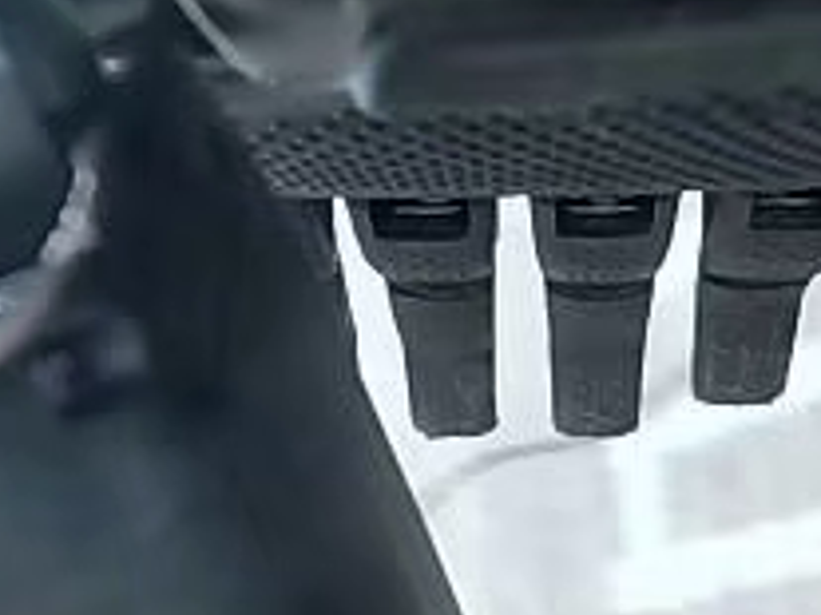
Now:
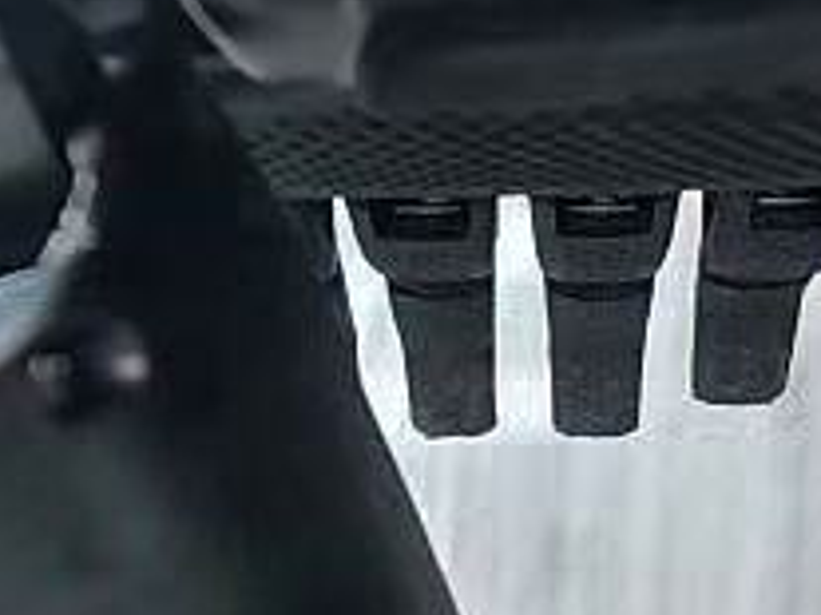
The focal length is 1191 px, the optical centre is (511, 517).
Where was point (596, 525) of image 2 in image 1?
out of view
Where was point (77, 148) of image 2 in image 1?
on the gripper
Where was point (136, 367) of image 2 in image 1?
on the gripper
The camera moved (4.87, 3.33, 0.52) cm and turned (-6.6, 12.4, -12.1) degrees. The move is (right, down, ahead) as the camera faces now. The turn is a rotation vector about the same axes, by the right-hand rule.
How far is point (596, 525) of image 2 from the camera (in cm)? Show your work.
In image 1: out of view, so can't triangulate
Depth by eye ≈ 79.6 cm
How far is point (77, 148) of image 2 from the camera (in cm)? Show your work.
In image 1: it moves with the camera, so can't triangulate
Depth by eye ≈ 5.1 cm
